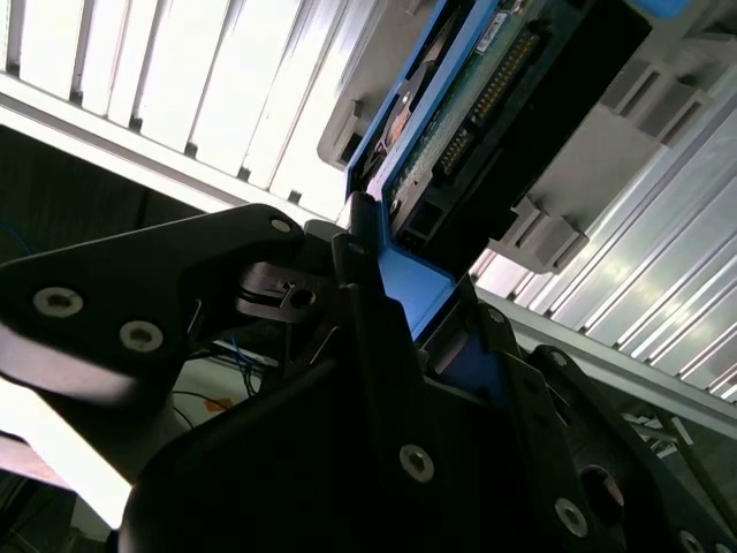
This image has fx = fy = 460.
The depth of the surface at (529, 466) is 7 cm.
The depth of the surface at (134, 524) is 5 cm.
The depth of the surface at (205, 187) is 34 cm.
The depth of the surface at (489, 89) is 11 cm.
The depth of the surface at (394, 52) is 28 cm.
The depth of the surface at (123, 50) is 29 cm.
